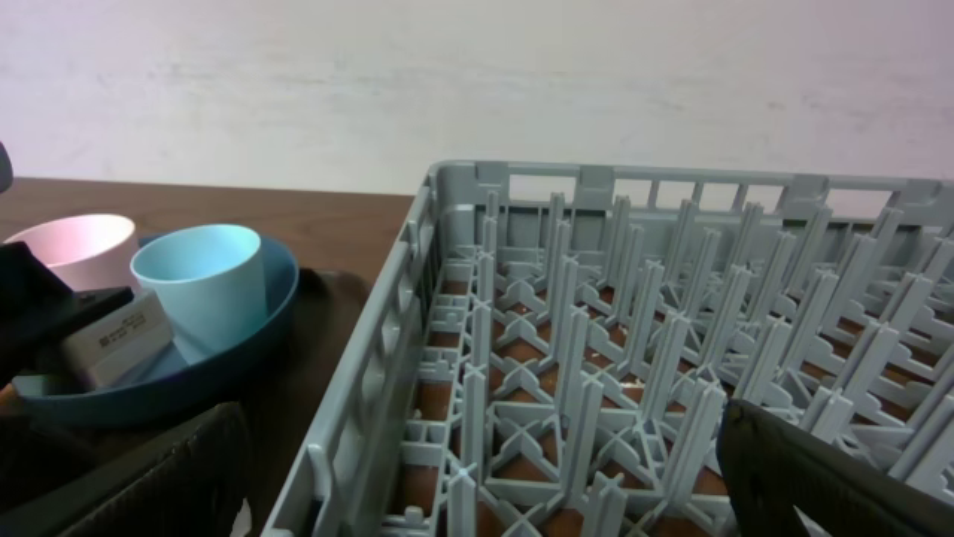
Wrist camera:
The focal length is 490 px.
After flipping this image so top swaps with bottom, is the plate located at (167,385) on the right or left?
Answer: left
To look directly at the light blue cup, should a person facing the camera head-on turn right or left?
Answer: right
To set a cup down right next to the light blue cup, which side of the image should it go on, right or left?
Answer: left
